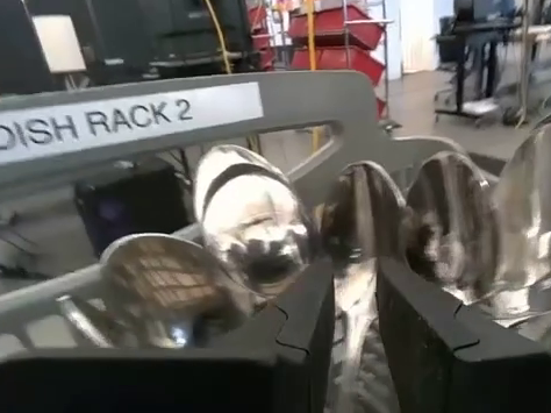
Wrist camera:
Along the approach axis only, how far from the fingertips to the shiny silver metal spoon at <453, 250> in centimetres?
~1.4 centimeters
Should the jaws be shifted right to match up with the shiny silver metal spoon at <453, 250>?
yep
